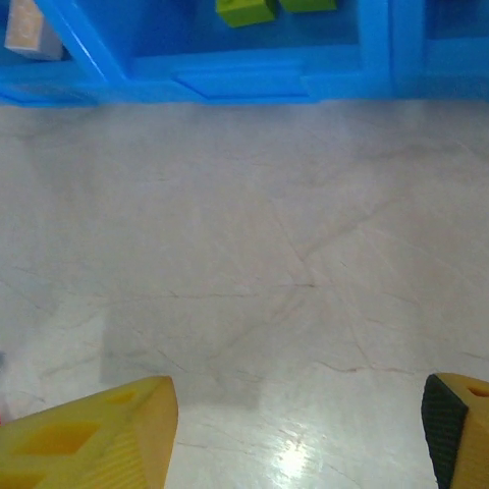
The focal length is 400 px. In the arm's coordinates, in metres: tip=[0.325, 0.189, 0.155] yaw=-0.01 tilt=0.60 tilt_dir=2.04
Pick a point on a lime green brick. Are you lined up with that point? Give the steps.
Lime green brick: pixel (250, 15)
Spot straight below the gripper: (374, 321)
Error right in the image ≈ -0.067 m
Error up in the image ≈ 0.183 m
Image right, in the arm's axes = (cos(yaw), sin(yaw)) = (cos(-0.01), sin(-0.01)) = (1.000, -0.010)
Image up, in the arm's axes = (-sin(yaw), cos(yaw)) = (0.010, 1.000)
Move = error right × image right + error up × image up = -0.067 × (1.000, -0.010) + 0.183 × (0.010, 1.000) = (-0.065, 0.184) m
Goal = tip + move = (0.325, 0.189) + (-0.065, 0.184) = (0.260, 0.373) m
Length of the move = √((-0.065)² + 0.184²) = 0.195 m
Lined up (within 0.02 m)? 0.195 ≥ 0.02, so no
